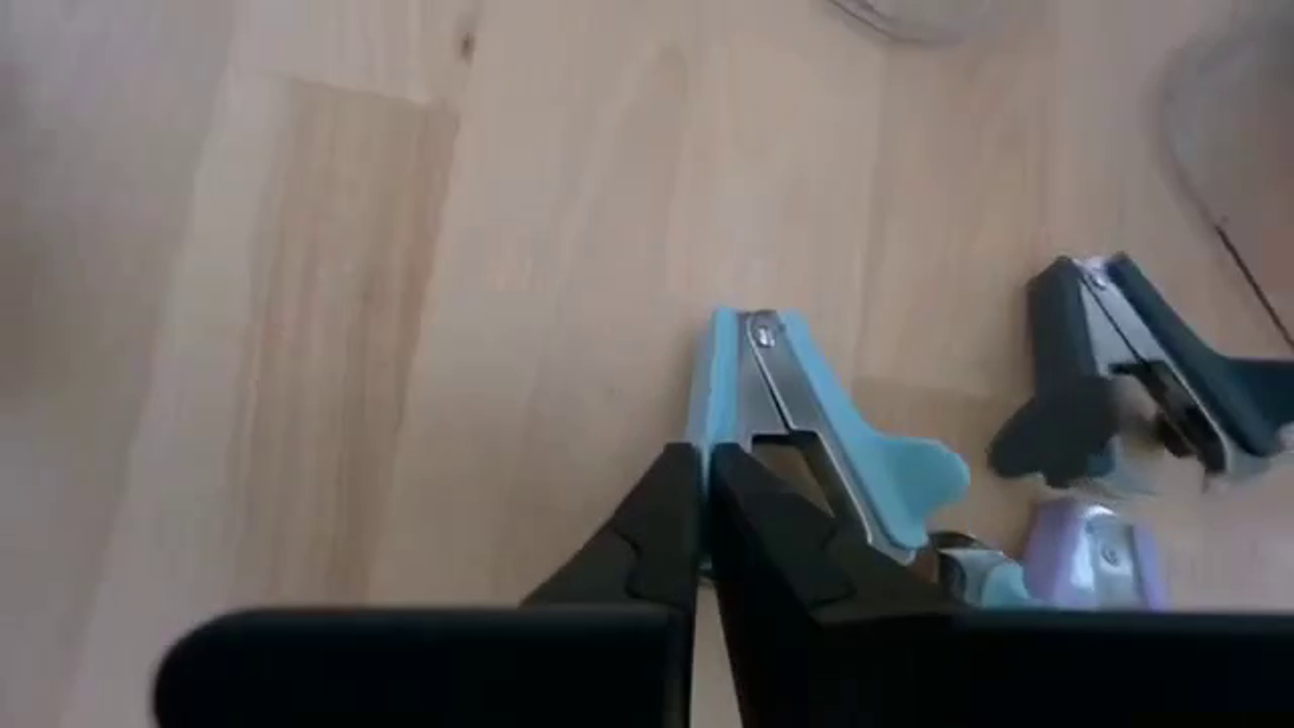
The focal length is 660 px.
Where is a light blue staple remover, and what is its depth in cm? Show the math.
Position in the image: (771, 395)
Edges: (696, 366), (963, 492)
Span in the image = sqrt((963 - 696)**2 + (492 - 366)**2) = 295 px
Physical span ~ 6.1 cm
Distance = focal length * physical span / span in the image = 660 * 6.1 / 295 = 13.6 cm
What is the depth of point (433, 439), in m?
0.131
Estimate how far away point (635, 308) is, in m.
0.141
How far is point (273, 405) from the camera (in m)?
0.127
